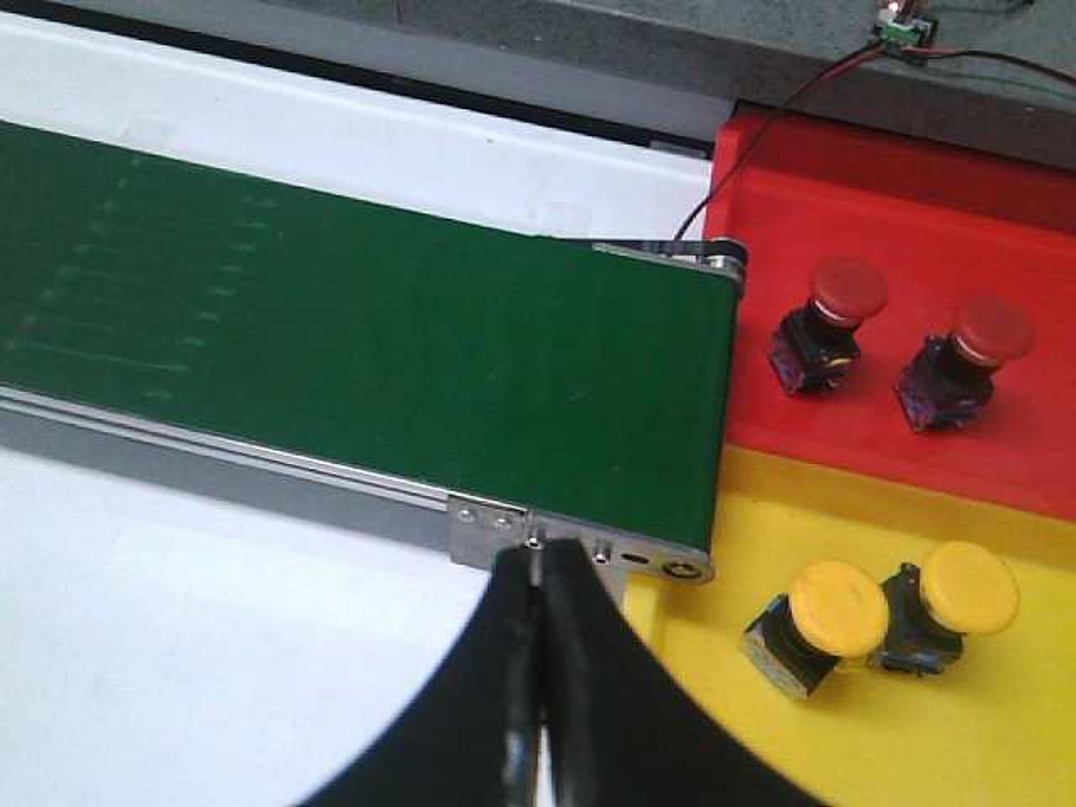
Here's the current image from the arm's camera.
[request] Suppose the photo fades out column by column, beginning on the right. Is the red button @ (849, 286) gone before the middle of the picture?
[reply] Yes
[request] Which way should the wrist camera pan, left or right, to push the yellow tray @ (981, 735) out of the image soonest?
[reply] Left
